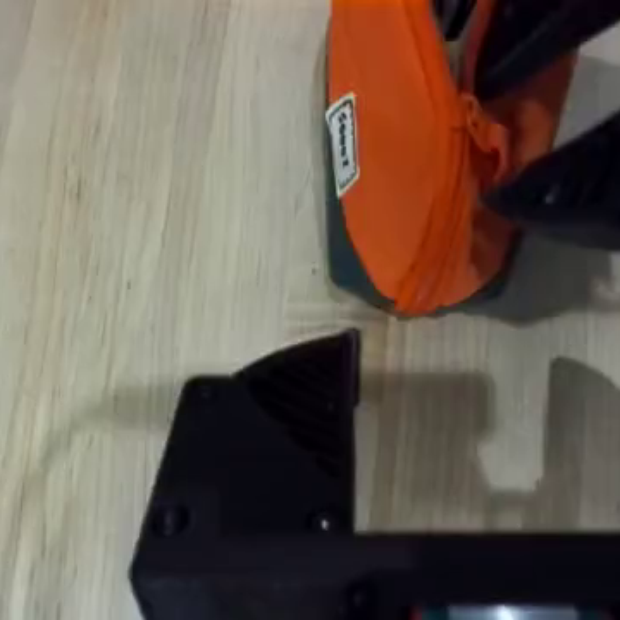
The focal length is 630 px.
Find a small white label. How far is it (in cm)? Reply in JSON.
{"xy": [341, 111], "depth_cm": 25.4}
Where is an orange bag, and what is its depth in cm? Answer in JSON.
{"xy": [426, 143], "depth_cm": 22.1}
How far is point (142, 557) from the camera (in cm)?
12.2
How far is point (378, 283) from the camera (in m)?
0.254
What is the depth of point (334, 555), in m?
0.109
